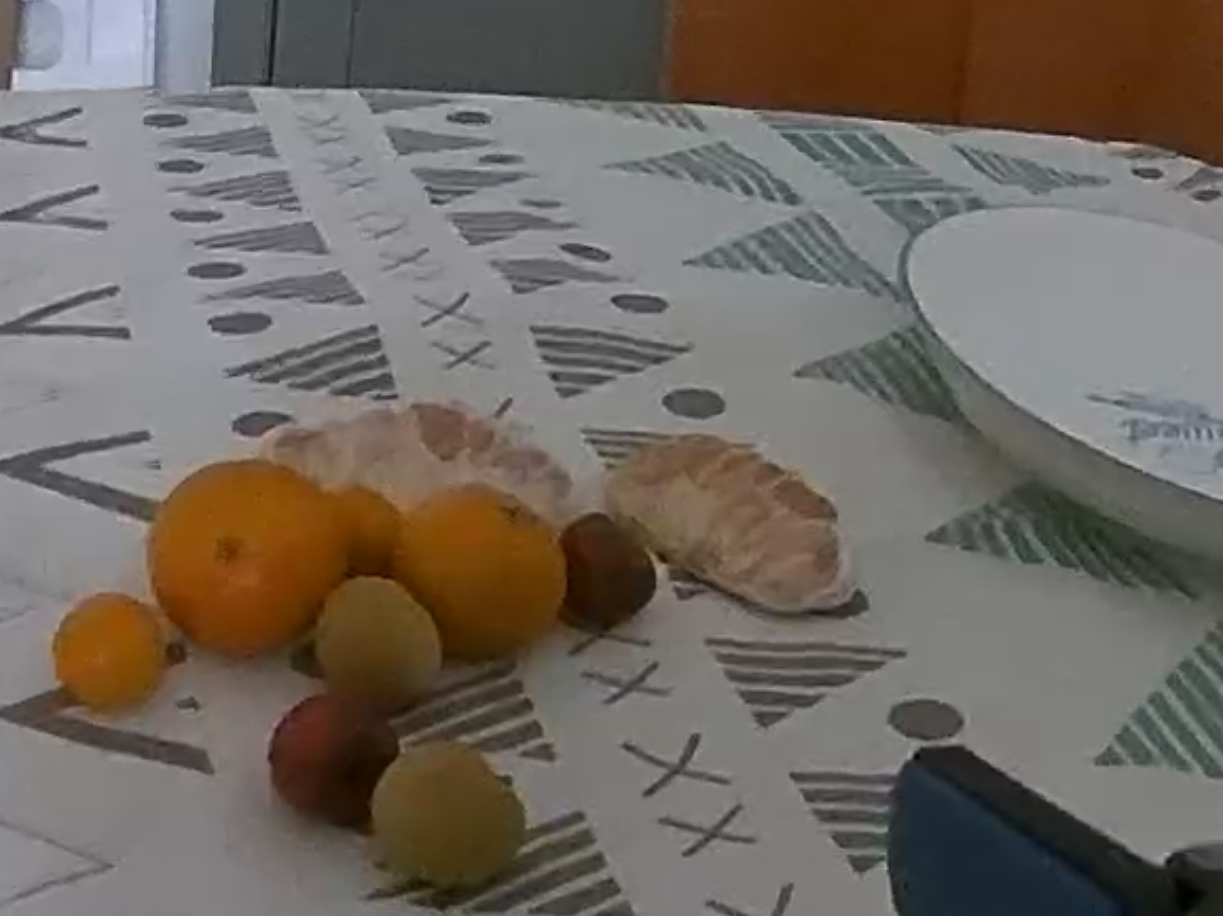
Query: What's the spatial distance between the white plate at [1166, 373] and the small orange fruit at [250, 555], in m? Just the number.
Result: 0.337
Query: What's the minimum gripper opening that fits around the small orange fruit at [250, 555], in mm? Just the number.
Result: 40
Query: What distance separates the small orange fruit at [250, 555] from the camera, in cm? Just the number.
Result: 32.3
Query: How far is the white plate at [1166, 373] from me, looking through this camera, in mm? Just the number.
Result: 487
